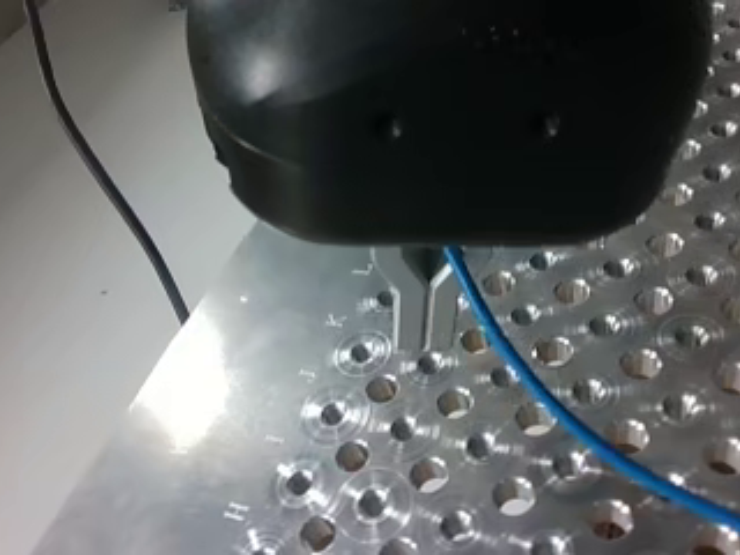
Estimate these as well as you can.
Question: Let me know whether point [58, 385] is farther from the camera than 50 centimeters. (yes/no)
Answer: Yes

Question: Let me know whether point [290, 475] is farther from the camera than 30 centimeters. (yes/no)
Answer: No

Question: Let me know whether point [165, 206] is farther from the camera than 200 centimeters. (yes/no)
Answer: No

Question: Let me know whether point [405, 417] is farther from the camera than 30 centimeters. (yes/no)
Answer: No

